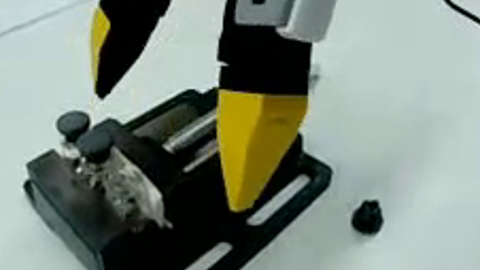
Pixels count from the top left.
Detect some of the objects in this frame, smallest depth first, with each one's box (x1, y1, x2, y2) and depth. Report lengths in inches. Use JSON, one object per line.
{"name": "black knob", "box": [76, 125, 113, 164], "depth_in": 8.4}
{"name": "black knob", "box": [55, 111, 91, 145], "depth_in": 8.8}
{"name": "black knob", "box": [350, 200, 384, 236], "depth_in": 9.5}

